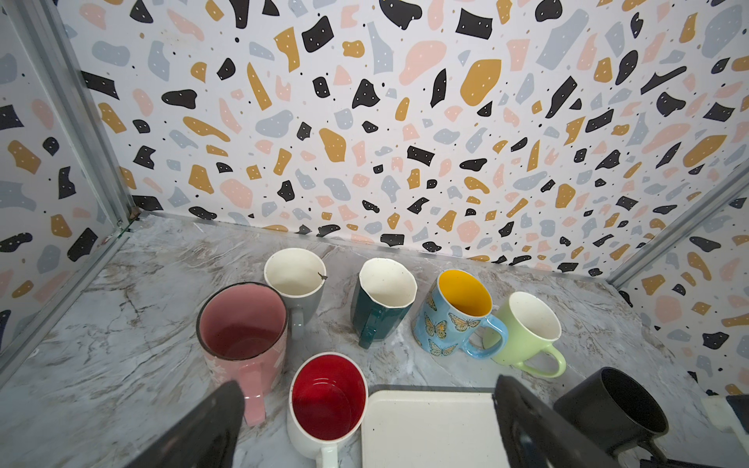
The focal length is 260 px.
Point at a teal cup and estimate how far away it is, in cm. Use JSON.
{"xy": [386, 283], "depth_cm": 41.7}
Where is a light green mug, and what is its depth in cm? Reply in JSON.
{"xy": [544, 325], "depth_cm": 42.2}
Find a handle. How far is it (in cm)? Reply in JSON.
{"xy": [490, 322], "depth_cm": 37.5}
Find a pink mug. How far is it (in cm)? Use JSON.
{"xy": [243, 317], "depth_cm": 32.5}
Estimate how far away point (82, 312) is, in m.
0.350
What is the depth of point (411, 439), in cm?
34.1
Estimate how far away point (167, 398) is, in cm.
31.0
